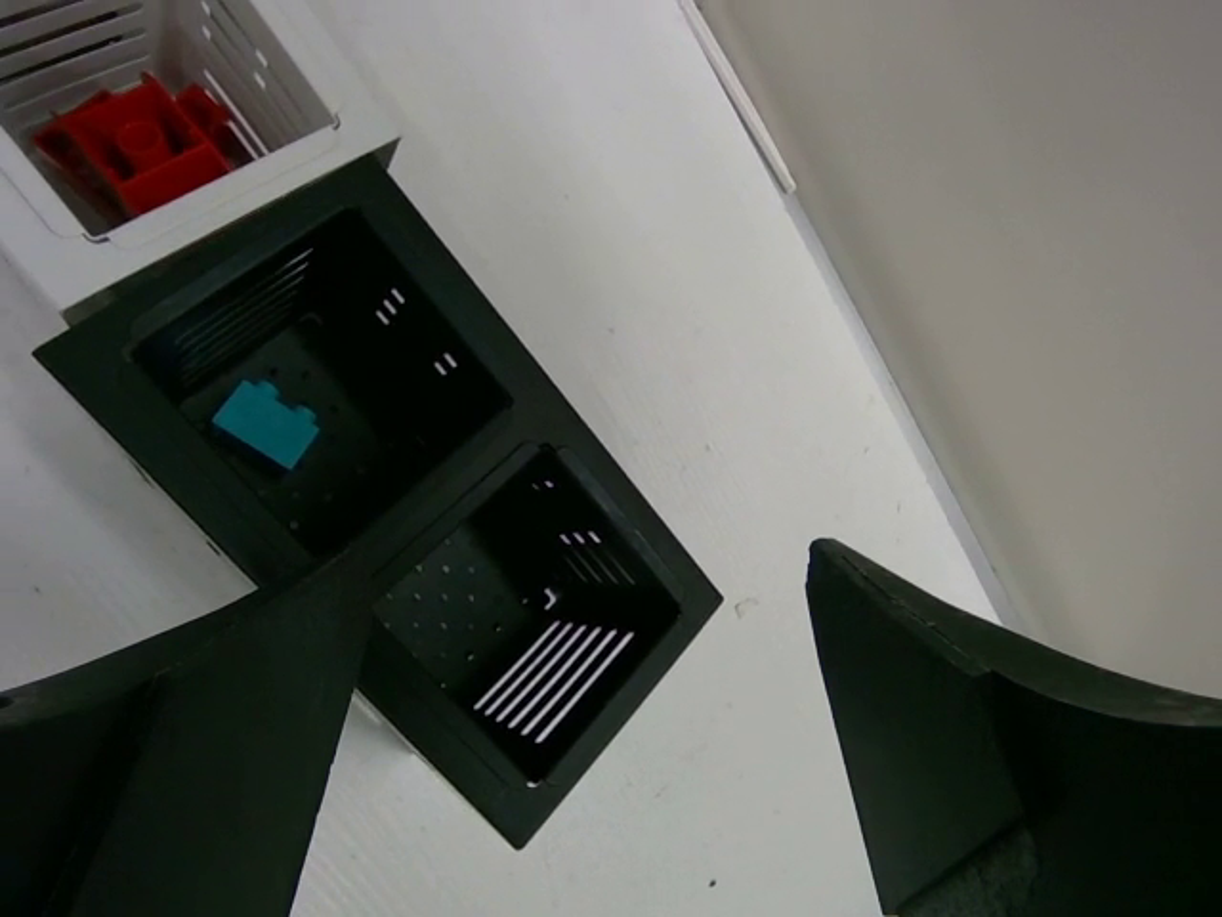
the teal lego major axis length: 3.2 centimetres
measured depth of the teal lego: 27.0 centimetres
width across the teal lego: 2.0 centimetres
